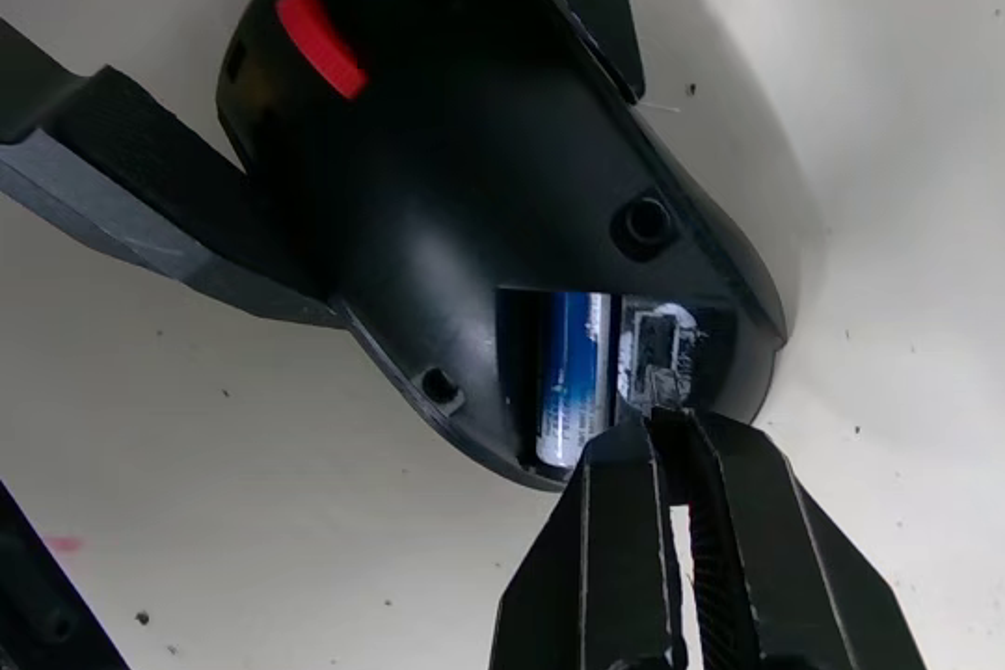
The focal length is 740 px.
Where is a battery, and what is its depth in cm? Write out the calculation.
Location: (577, 386)
Endpoints: (544, 377), (609, 383)
Size in pixels = sqrt((609 - 544)^2 + (383 - 377)^2) = 65 px
Actual size: about 1.1 cm
Distance from the camera = focal length * actual size / size in pixels = 740 * 1.1 / 65 = 12.5 cm
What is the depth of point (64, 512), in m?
0.172
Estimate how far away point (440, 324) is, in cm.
11.7
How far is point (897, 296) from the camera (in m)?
0.132
